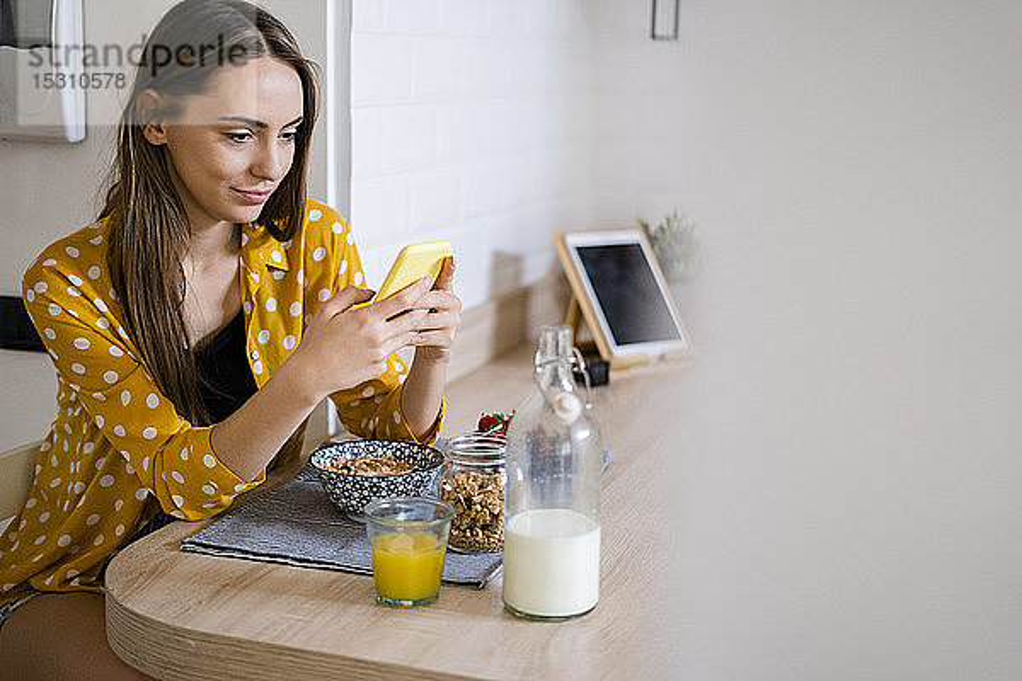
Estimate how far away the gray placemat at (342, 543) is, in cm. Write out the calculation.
Edge pixels: (194, 533), (500, 573)
Actual size ≈ 28.2 cm
Size in the image = √((500 − 194)² + (573 − 533)²) = 309 px
Focal length ≈ 1050 px
Distance = focal length × actual size ÷ size in the image = 1050 × 28.2 ÷ 309 = 95.8 cm
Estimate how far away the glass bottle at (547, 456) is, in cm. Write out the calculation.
Edge pixels: (556, 326), (550, 621)
Actual size ≈ 22.6 cm
Size in the image = √((556 − 550)² + (621 − 326)²) = 295 px
Distance = focal length × actual size ÷ size in the image = 1050 × 22.6 ÷ 295 = 80.4 cm
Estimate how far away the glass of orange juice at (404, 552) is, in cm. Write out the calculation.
Edge pixels: (409, 497), (409, 607)
Actual size ≈ 8.7 cm
Size in the image = 607 − 497 = 110 px
Distance = focal length × actual size ÷ size in the image = 1050 × 8.7 ÷ 110 = 83.0 cm
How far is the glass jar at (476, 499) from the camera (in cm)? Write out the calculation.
Edge pixels: (473, 432), (473, 553)
Actual size ≈ 10.8 cm
Size in the image = 553 − 432 = 121 px
Distance = focal length × actual size ÷ size in the image = 1050 × 10.8 ÷ 121 = 93.7 cm
